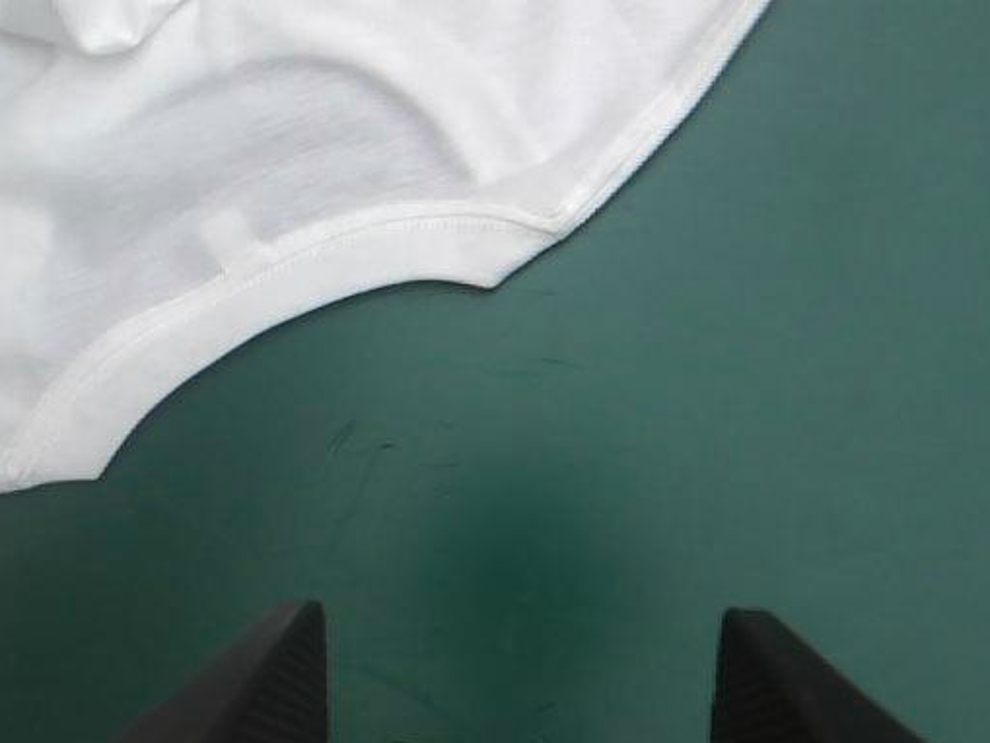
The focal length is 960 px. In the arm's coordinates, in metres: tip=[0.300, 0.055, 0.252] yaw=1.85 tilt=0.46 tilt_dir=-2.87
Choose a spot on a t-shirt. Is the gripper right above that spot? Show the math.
T-shirt: pixel (133, 183)
Spot straight below the gripper: (507, 584)
Offset right in the picture ~ -0.118 m
Offset up in the picture ~ 0.119 m
Picture right, in the arm's axes = (cos(yaw), sin(yaw)) = (cos(1.85), sin(1.85)) = (-0.276, 0.961)
Picture up, in the arm's axes = (-sin(yaw), cos(yaw)) = (-0.961, -0.276)
Move = offset right * picture right + offset up * picture up = -0.118 * (-0.276, 0.961) + 0.119 * (-0.961, -0.276) = (-0.082, -0.146) m
Target = tip + move = (0.300, 0.055) + (-0.082, -0.146) = (0.218, -0.091) m
Distance to move = sqrt((-0.082)**2 + (-0.146)**2) = 0.167 m
Lined up (within 0.02 m)? 0.167 >= 0.02, so no
